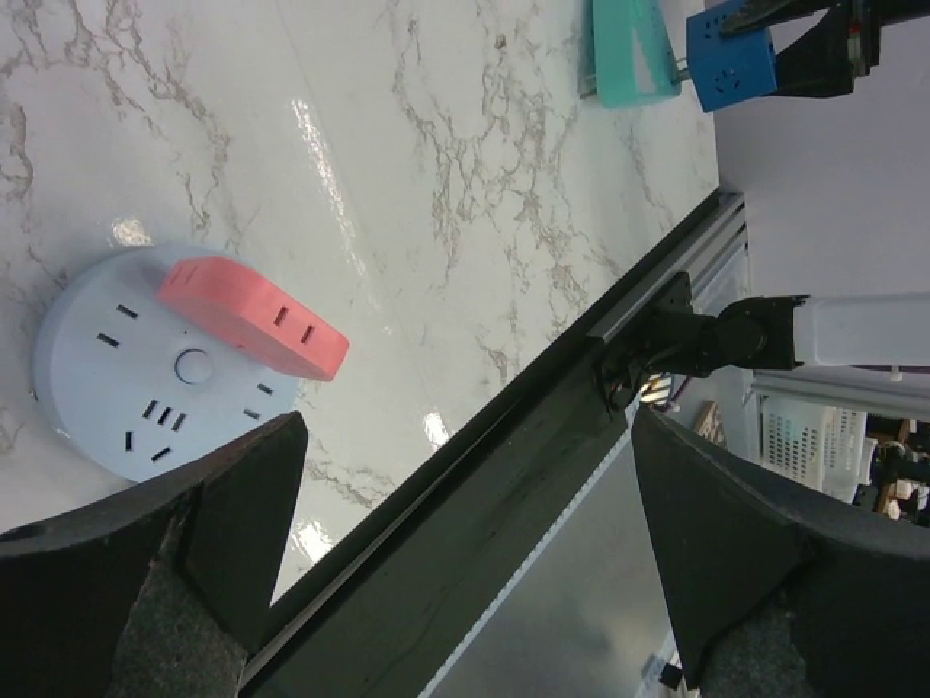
Would the pink plug be to the right of the fingers in this picture? Format: JSON
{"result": false}
With the pink plug as the goal, is the required motion of the blue cube seen at x=731, y=69 to the left or to the right in the image? Format: JSON
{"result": "left"}
Which way in the image, up or down, should the robot move the pink plug to put it at the blue cube seen at x=731, y=69? Format: JSON
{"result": "up"}
Versus the pink plug, is the blue cube seen at x=731, y=69 closer or farther in camera depth? Format: JSON
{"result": "farther"}
